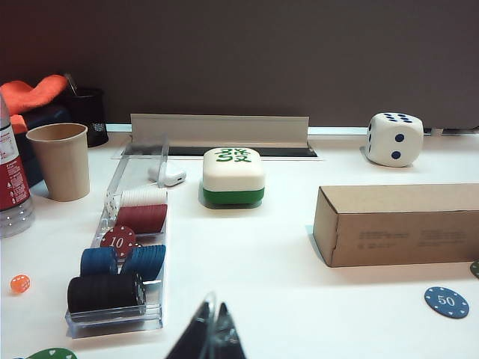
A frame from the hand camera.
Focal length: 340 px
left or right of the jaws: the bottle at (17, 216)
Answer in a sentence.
To reach the bottle at (17, 216), the hand has to go left.
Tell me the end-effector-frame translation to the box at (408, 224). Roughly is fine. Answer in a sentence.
Using the gripper's own axes, the move from the fingertips to the box at (408, 224) is 7 in to the right, 5 in down and 9 in forward.
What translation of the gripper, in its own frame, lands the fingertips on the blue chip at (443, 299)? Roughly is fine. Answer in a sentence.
The TCP reaches the blue chip at (443, 299) after a tool-frame translation of 8 in to the right, 7 in down and 7 in forward.
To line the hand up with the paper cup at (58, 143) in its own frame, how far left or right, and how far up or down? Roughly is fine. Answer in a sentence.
The alignment correction needed for the paper cup at (58, 143) in the end effector's frame is 9 in to the left and 4 in down.
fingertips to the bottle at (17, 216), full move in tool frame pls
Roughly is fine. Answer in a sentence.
The fingertips will meet the bottle at (17, 216) after a gripper-frame move of 10 in to the left, 6 in down and 10 in forward.
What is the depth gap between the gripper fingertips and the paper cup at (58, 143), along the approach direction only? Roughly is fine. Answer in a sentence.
The fingertips would come level with the paper cup at (58, 143) after a forward move of 13 in.
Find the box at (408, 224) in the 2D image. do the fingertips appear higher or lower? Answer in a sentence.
In the 2D image, the fingertips appear lower than the box at (408, 224).
